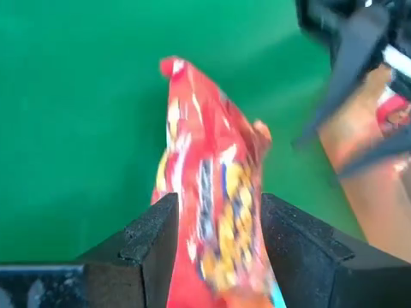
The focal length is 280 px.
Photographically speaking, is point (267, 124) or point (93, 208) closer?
point (93, 208)

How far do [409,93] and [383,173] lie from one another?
0.170 meters

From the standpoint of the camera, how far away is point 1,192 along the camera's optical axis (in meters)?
0.122

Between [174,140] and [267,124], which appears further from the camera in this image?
[267,124]

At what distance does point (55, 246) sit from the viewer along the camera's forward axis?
13.3cm

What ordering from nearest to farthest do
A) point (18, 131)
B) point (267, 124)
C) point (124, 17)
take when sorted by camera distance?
point (18, 131) < point (124, 17) < point (267, 124)

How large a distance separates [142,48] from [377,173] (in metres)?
0.290

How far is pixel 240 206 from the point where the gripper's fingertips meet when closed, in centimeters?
4.8

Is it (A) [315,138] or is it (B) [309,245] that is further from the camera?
(A) [315,138]

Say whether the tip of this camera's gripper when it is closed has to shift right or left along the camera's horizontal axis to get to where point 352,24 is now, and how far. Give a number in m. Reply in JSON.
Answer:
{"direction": "right", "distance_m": 0.081}

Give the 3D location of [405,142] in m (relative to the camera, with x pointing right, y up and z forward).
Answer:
(0.111, 0.006, 0.156)

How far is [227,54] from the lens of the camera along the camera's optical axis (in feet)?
0.827

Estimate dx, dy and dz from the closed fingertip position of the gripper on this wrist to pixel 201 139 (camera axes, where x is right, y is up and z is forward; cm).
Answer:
(-0.8, 2.8, 4.3)

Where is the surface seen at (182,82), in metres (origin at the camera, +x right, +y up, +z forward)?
(-0.013, 0.041, 0.160)

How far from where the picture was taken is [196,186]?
14.5 centimetres

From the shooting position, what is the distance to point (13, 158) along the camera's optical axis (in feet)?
0.420

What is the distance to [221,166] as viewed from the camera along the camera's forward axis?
15.4cm

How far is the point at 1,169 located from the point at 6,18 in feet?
0.257

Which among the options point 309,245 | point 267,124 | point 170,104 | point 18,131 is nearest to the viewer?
point 309,245

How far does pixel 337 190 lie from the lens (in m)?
0.349

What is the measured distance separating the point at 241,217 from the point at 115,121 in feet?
0.306

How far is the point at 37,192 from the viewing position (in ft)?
0.433

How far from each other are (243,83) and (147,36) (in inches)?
3.98

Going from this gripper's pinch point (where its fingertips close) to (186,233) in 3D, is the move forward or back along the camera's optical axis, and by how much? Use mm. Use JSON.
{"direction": "forward", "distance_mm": 27}

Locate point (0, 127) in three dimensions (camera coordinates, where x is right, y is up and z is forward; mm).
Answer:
(-97, 12, 127)

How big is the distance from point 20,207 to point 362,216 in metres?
0.374

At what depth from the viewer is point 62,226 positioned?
0.136 m
